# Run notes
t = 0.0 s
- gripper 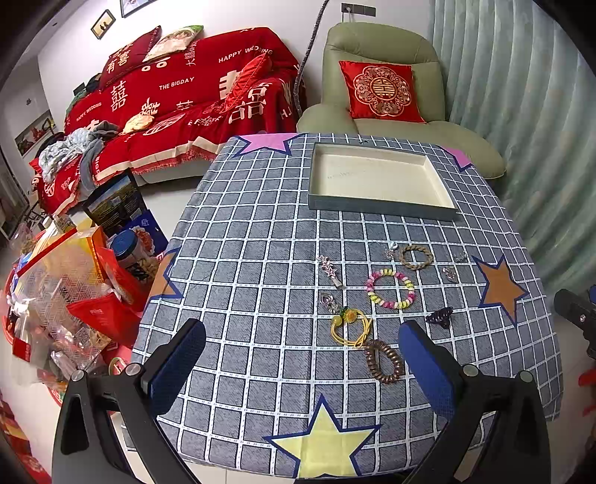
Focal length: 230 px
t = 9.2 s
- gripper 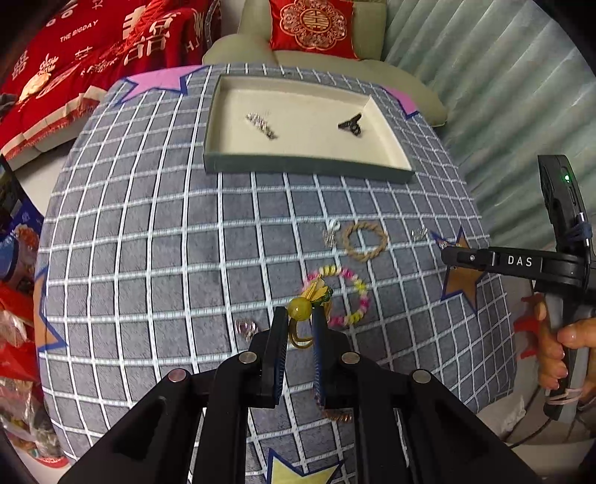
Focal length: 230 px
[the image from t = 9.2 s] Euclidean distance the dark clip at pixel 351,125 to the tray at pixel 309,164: 13.2 centimetres
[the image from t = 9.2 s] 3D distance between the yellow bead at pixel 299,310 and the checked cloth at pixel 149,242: 17.8 centimetres
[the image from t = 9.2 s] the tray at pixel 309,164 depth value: 25.9 centimetres
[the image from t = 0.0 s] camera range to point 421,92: 93.4 centimetres
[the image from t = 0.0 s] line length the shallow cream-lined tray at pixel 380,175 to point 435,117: 104.7 centimetres
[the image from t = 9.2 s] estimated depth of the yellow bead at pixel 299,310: 12.0 centimetres
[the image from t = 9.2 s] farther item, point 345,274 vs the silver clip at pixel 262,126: the silver clip at pixel 262,126
